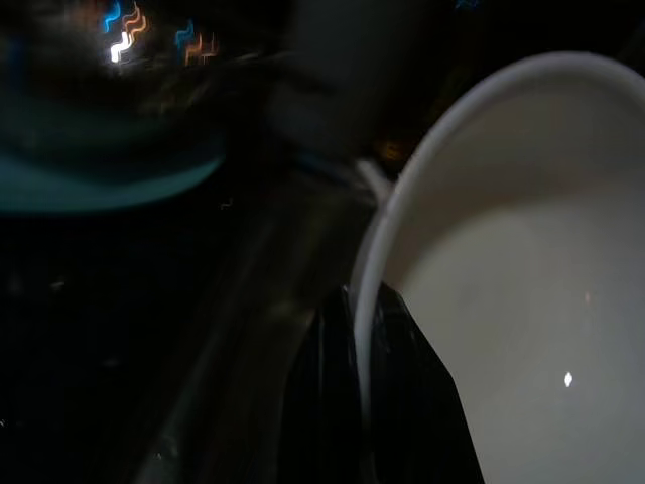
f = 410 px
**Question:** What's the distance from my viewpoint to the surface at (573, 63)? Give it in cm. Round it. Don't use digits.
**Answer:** nine centimetres

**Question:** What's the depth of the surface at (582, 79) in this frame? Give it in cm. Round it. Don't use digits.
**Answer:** ten centimetres

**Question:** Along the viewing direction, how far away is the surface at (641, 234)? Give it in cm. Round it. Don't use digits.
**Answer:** fourteen centimetres

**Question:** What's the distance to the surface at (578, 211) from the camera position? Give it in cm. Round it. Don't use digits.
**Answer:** fourteen centimetres

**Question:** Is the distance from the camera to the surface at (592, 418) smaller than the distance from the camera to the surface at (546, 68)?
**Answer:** no

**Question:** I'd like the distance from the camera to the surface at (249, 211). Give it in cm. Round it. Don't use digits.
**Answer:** thirty-two centimetres

